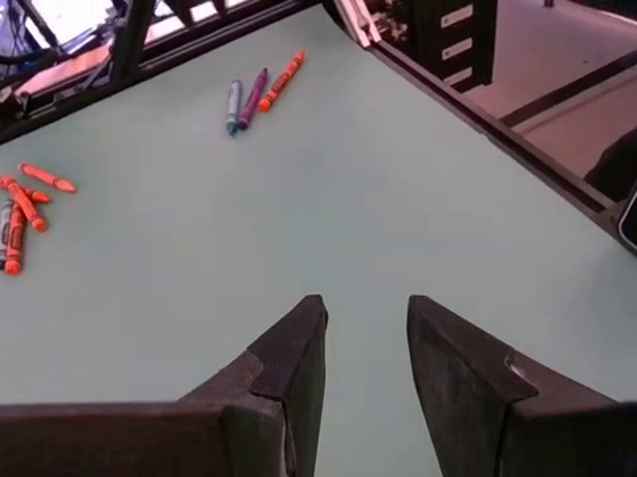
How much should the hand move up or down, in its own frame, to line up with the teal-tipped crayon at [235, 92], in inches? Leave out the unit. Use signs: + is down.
-2.0

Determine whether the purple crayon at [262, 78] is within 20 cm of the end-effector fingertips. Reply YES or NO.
NO

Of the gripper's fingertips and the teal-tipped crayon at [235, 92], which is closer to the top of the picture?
the teal-tipped crayon at [235, 92]

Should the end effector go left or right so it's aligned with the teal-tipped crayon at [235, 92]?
left

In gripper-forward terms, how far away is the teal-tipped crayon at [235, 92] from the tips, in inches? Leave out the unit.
12.2

